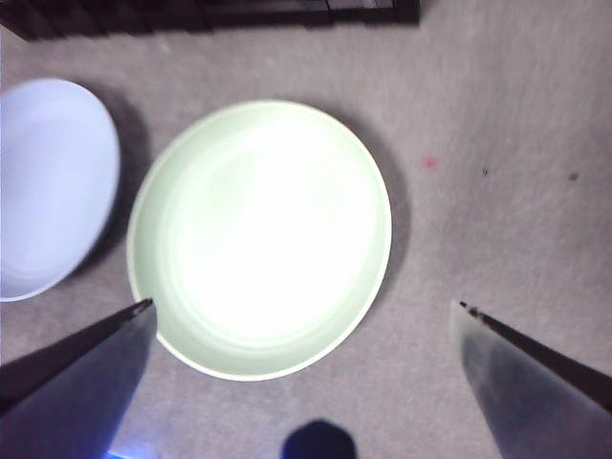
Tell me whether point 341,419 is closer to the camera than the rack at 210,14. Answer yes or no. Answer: yes
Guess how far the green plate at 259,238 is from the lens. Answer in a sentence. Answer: I'd say 33.0 centimeters.
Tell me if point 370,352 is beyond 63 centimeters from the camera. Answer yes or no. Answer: no
